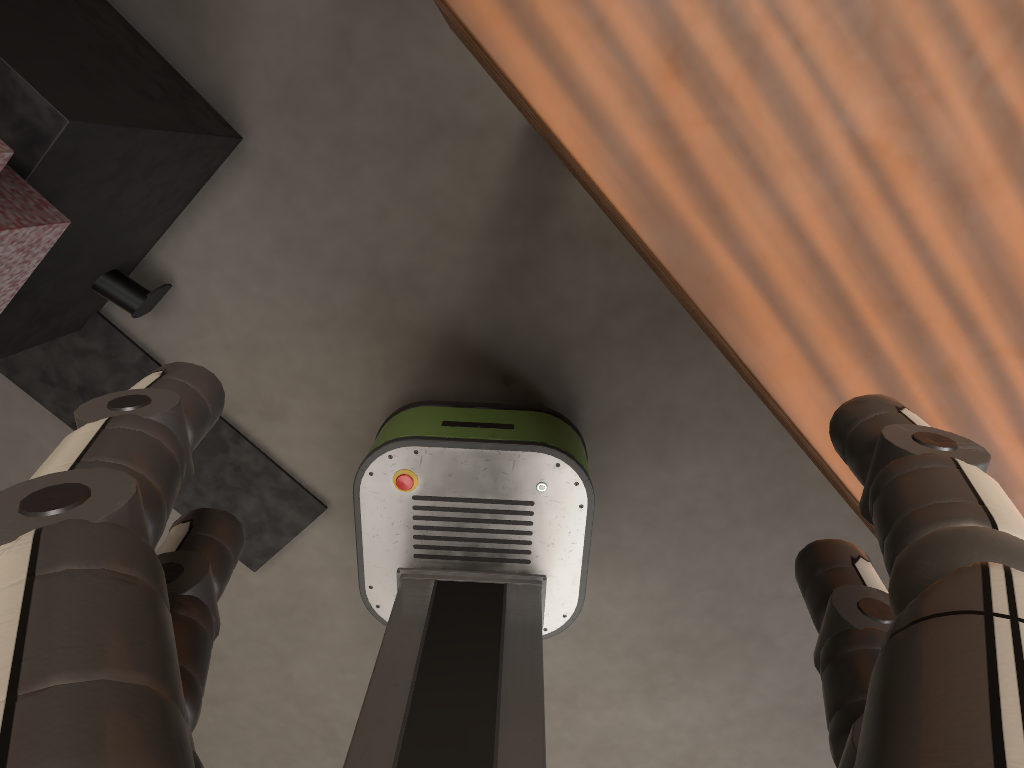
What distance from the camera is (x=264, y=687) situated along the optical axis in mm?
1612

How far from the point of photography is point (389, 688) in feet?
2.939

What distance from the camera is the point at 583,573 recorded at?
3.747 feet

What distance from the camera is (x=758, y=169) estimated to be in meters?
0.316

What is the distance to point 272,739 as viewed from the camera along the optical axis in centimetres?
168.3

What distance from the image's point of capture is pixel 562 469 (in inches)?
41.81

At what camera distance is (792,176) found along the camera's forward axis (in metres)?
0.317

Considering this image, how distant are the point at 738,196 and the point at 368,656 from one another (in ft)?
5.187

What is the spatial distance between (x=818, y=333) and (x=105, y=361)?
1.413 meters

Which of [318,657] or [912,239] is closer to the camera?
[912,239]

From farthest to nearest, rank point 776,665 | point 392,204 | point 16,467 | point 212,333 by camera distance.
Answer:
1. point 776,665
2. point 16,467
3. point 212,333
4. point 392,204

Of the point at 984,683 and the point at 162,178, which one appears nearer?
the point at 984,683

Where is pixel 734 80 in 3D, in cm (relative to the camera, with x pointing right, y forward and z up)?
(11.6, 30.2, 15.8)

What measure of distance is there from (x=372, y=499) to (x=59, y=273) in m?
0.650

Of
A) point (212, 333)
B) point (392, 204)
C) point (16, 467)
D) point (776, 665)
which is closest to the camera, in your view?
point (392, 204)

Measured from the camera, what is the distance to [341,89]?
3.535 ft

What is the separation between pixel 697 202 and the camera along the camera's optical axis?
323 millimetres

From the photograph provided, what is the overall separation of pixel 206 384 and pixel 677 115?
0.919 feet

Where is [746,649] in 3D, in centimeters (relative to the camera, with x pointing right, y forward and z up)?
(61.2, 151.4, -69.3)

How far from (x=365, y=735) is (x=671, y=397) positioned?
85.7 cm

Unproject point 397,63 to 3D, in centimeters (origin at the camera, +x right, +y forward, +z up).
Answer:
(-20.9, 106.0, 58.6)

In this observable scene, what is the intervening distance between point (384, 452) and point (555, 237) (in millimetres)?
536

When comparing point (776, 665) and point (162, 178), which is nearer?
point (162, 178)
